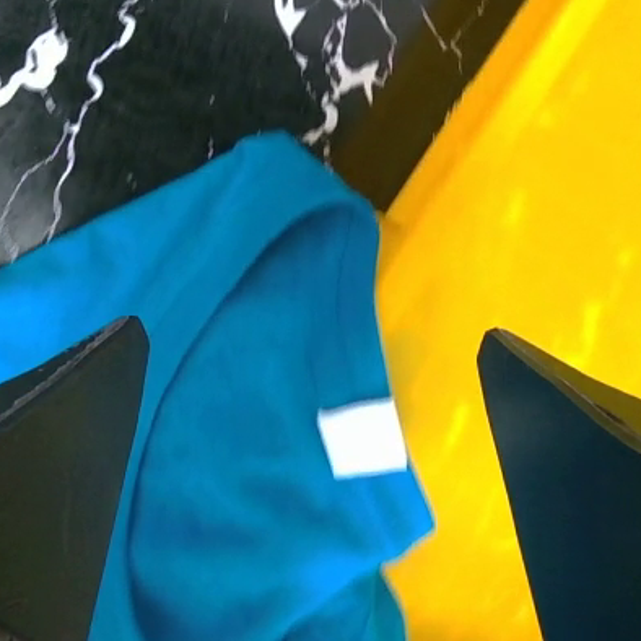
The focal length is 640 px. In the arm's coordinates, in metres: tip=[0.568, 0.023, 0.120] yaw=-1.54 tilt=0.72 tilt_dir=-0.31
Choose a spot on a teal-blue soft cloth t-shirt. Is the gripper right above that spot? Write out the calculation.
Teal-blue soft cloth t-shirt: at (244, 265)
Where the gripper would land: (248, 274)
Offset right in the picture ≈ -0.002 m
Offset up in the picture ≈ 0.003 m
Picture right, in the arm's axes = (cos(yaw), sin(yaw)) = (cos(-1.54), sin(-1.54)) = (0.031, -1.000)
Picture up, in the arm's axes = (-sin(yaw), cos(yaw)) = (1.000, 0.031)
Move = offset right * picture right + offset up * picture up = -0.002 * (0.031, -1.000) + 0.003 * (1.000, 0.031) = (0.003, 0.002) m
Target = tip + move = (0.568, 0.023) + (0.003, 0.002) = (0.571, 0.025) m
Distance to move = sqrt(0.003^2 + 0.002^2) = 0.004 m
Lined up (within 0.02 m)? 0.004 < 0.02, so yes
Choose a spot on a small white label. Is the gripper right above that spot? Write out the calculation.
Small white label: at (363, 441)
Where the gripper would land: (248, 274)
Offset right in the picture ≈ 0.029 m
Offset up in the picture ≈ -0.048 m
Picture right, in the arm's axes = (cos(yaw), sin(yaw)) = (cos(-1.54), sin(-1.54)) = (0.031, -1.000)
Picture up, in the arm's axes = (-sin(yaw), cos(yaw)) = (1.000, 0.031)
Move = offset right * picture right + offset up * picture up = 0.029 * (0.031, -1.000) + (-0.048) * (1.000, 0.031) = (-0.047, -0.030) m
Target = tip + move = (0.568, 0.023) + (-0.047, -0.030) = (0.521, -0.007) m
Distance to move = sqrt((-0.047)^2 + (-0.030)^2) = 0.056 m
Lined up (within 0.02 m)? 0.056 >= 0.02, so no
